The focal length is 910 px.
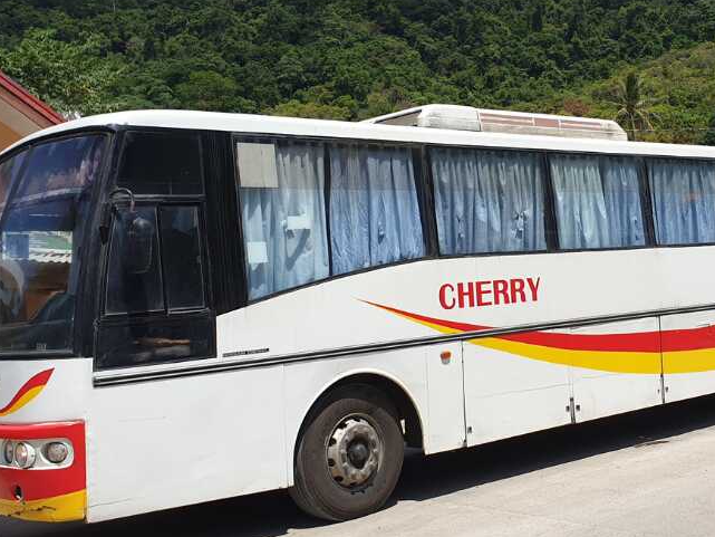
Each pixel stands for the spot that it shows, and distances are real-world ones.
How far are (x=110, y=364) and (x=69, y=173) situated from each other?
4.74ft

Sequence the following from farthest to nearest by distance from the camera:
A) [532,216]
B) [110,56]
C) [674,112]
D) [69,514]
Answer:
[110,56]
[674,112]
[532,216]
[69,514]

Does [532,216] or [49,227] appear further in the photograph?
[532,216]

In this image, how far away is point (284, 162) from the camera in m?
7.41

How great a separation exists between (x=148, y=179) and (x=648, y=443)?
6234 mm

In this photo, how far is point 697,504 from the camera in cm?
690

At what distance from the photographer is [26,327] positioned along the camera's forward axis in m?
6.40

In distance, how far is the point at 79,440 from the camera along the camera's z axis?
6.13 m

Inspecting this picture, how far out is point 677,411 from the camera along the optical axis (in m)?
12.0

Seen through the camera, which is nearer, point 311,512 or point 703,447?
point 311,512

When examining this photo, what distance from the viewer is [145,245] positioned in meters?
6.48

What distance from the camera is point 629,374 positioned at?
374 inches

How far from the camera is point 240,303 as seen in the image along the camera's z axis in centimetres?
692

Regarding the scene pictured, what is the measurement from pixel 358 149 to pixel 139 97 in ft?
208

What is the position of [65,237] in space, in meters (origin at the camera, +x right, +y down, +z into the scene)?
(-2.02, -0.22, 6.49)

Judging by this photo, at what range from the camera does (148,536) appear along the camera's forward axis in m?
7.64

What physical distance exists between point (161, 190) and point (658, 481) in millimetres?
4871

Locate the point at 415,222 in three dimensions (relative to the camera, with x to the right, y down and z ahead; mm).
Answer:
(517, -406, 8072)

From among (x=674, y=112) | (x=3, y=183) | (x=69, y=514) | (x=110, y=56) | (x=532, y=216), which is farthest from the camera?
(x=110, y=56)

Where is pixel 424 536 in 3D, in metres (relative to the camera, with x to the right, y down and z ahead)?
(0.50, 1.98, 6.71)

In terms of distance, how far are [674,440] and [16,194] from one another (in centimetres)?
716

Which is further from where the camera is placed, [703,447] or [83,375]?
[703,447]

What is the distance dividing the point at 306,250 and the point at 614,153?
4121 millimetres
